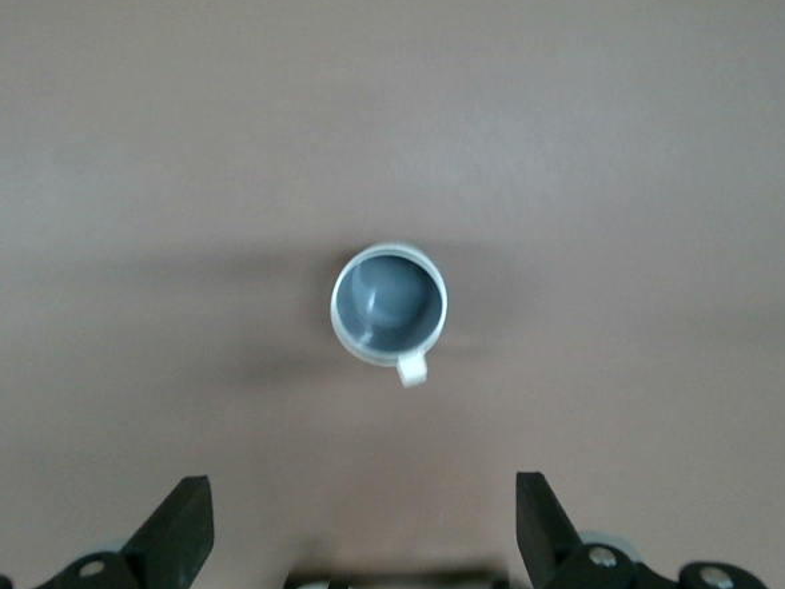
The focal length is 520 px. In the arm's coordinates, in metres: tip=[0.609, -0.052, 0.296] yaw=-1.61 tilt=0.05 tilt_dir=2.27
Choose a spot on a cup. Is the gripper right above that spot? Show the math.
Cup: at (390, 298)
Spot straight below the gripper: (395, 313)
Gap right in the image ≈ -0.004 m
Gap up in the image ≈ 0.013 m
Image right, in the arm's axes = (cos(yaw), sin(yaw)) = (cos(-1.61), sin(-1.61)) = (-0.039, -0.999)
Image up, in the arm's axes = (-sin(yaw), cos(yaw)) = (0.999, -0.039)
Move = gap right × image right + gap up × image up = -0.004 × (-0.039, -0.999) + 0.013 × (0.999, -0.039) = (0.013, 0.003) m
Target = tip + move = (0.609, -0.052) + (0.013, 0.003) = (0.622, -0.049) m
Distance to move = √(0.013² + 0.003²) = 0.013 m
Lined up (within 0.02 m)? 0.013 < 0.02, so yes
